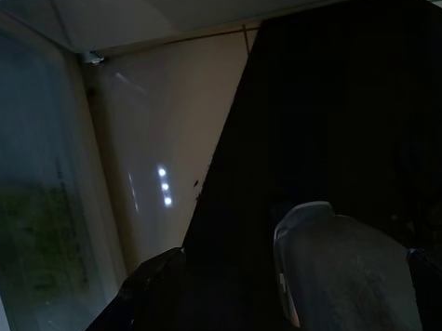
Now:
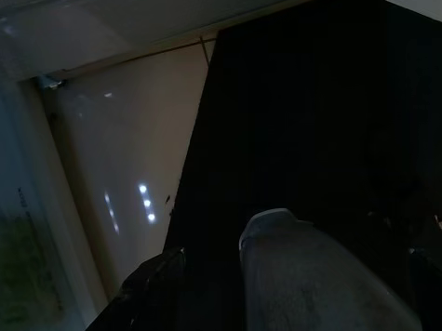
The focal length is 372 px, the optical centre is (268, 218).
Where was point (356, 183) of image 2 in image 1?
[384, 185]
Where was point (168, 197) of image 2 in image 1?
[196, 182]
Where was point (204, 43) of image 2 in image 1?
[246, 31]
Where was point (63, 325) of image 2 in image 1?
[87, 297]
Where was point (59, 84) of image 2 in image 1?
[101, 60]
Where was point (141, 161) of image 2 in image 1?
[174, 143]
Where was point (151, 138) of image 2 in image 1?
[185, 121]
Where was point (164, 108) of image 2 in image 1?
[200, 93]
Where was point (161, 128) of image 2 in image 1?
[196, 113]
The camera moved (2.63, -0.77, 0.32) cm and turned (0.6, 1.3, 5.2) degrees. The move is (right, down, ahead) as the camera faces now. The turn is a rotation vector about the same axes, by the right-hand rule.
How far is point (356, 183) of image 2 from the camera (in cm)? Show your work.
In image 1: (384, 185)
Lens distortion: small
Corrected for the turn = (384, 185) rotated by (-0.6, -1.3, -5.2) degrees = (371, 179)
Disparity in x = 371 - 356 = 15 px
Pixels from centre = 371 - 268 = 103 px
Depth = (focal length * move right - pixels from centre * move ahead) / disparity = (372 * 2.63 - 103 * 0.32) / 15 = (978.36 - 32.96) / 15 = 945.4 / 15 = 63.0 cm
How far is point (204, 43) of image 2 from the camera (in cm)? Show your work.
In image 1: (246, 31)
Lens distortion: small
Corrected for the turn = (246, 31) rotated by (-0.6, -1.3, -5.2) degrees = (221, 39)
Disparity in x = 221 - 204 = 17 px
Pixels from centre = 221 - 268 = -47 px
Depth = (focal length * move right - pixels from centre * move ahead) / disparity = (372 * 2.63 - (-47) * 0.32) / 17 = (978.36 - (-15.04)) / 17 = 993.4 / 17 = 58.4 cm
